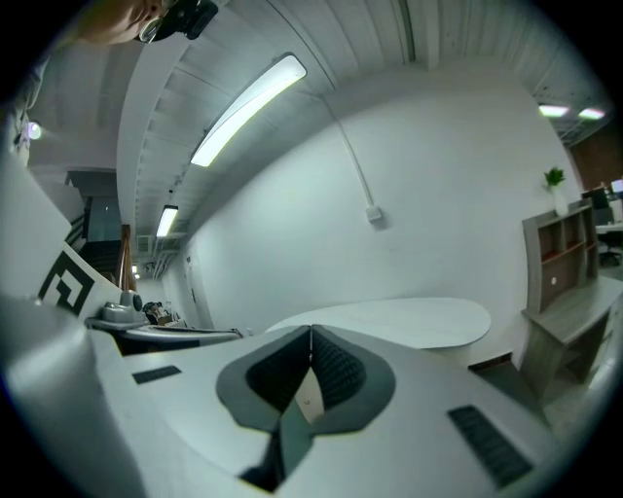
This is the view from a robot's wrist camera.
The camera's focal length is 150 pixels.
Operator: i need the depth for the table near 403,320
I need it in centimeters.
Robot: 59.2 centimeters
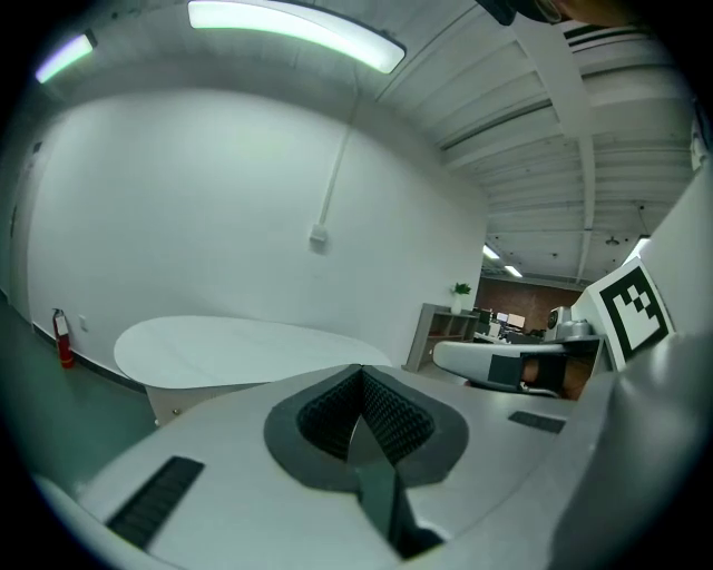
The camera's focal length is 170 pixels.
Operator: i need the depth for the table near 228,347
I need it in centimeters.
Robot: 54.1 centimeters
